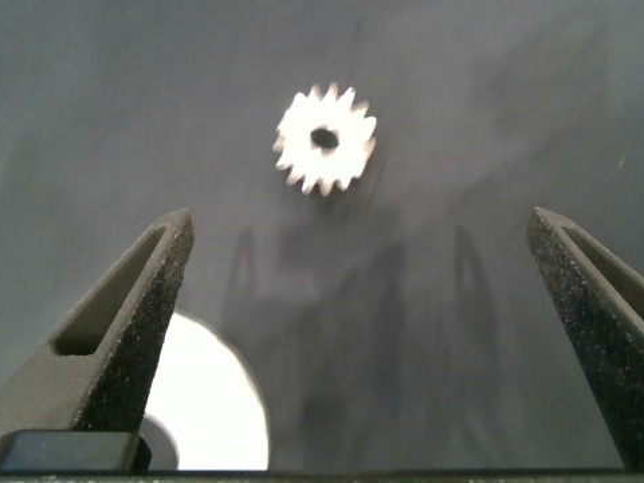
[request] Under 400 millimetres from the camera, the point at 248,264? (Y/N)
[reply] Y
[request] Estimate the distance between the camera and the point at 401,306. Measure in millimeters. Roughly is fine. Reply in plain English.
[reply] It's about 212 millimetres away.
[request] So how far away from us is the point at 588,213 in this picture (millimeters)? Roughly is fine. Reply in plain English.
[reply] 204 millimetres, roughly.
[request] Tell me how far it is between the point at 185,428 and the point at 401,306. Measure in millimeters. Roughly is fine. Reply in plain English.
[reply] Around 122 millimetres, point to point.
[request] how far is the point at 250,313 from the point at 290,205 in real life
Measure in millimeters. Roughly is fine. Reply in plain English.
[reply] Around 57 millimetres.
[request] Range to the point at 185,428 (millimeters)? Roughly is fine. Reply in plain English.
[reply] Maybe 213 millimetres.
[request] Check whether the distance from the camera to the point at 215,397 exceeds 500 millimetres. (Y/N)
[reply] N
